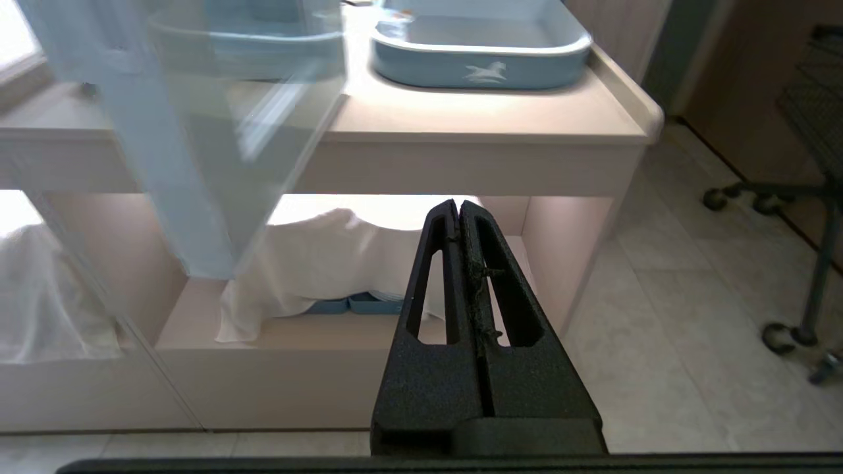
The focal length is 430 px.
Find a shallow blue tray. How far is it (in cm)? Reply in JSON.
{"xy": [481, 60], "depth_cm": 59.2}
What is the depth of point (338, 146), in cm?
53.2
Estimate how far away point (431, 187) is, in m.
0.581
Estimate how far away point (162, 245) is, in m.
0.862
